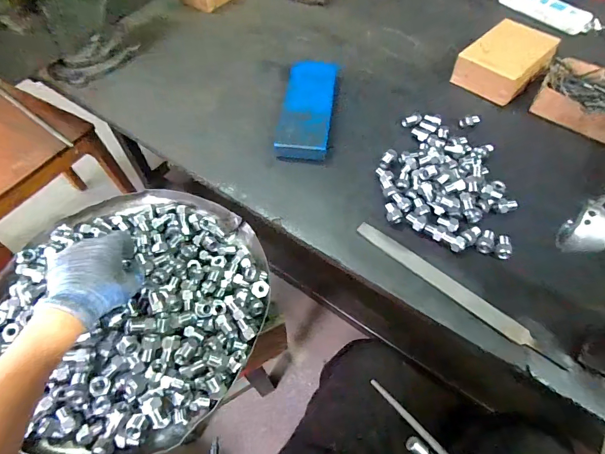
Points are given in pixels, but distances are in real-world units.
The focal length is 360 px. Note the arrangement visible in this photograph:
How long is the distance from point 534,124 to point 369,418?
58.1 cm

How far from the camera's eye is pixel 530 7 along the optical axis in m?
0.855

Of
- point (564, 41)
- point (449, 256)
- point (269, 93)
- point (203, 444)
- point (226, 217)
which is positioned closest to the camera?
point (449, 256)

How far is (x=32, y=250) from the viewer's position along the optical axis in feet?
1.779

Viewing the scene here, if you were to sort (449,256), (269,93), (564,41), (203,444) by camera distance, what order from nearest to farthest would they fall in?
1. (449,256)
2. (269,93)
3. (564,41)
4. (203,444)

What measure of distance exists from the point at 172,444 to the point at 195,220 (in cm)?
31.4

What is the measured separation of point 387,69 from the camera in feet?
2.454

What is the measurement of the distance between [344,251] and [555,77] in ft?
1.741

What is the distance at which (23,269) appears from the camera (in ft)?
1.699

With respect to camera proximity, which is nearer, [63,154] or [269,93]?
[269,93]

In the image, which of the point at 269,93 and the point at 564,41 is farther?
the point at 564,41

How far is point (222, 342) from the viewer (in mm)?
469

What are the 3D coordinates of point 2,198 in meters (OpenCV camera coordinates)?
(-0.645, -0.061, 0.785)

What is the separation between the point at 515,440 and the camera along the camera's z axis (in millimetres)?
559

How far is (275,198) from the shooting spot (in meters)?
0.595

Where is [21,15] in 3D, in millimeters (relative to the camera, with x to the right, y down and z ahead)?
(-495, -372, 640)

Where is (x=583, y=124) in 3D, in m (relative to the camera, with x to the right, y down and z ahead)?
(0.481, -0.175, 0.624)

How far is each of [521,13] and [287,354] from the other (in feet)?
3.432

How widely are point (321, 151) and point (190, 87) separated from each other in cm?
40.1

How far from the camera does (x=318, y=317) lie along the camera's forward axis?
107.6 centimetres

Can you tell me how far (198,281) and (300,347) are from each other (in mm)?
584

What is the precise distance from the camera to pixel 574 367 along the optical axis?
1.419 feet

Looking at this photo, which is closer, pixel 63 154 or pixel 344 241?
pixel 344 241
